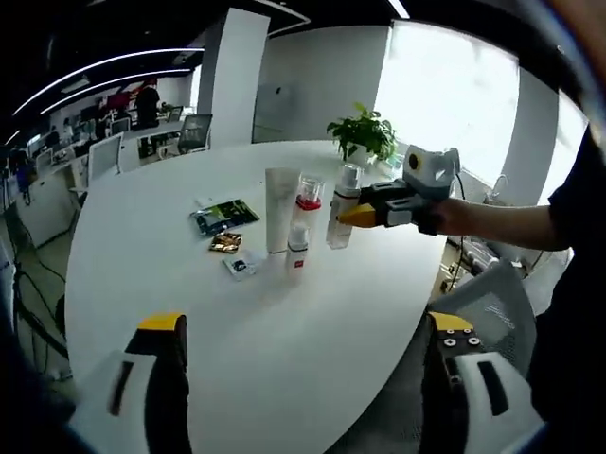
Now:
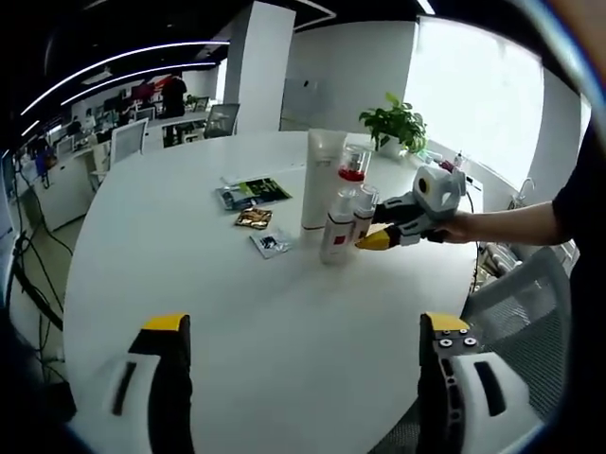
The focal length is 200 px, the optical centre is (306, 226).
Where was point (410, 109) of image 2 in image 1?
[378, 117]
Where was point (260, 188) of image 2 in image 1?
[231, 211]
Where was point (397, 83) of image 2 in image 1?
[368, 89]
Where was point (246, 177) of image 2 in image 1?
[218, 199]
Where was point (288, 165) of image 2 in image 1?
[257, 184]
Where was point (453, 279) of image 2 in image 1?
[412, 289]
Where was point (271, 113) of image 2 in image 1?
[243, 121]
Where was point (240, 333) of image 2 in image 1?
[221, 347]
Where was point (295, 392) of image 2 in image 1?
[269, 393]
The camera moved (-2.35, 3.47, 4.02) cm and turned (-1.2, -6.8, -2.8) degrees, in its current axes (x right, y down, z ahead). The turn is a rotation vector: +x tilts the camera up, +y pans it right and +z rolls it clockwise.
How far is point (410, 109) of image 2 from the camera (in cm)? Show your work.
Same point in image 1: (378, 117)
Lens distortion: too large to triangulate
Estimated depth ≈ 89.0 cm
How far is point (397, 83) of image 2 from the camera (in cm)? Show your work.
Same point in image 1: (368, 89)
Lens distortion: too large to triangulate
Estimated depth ≈ 187.2 cm
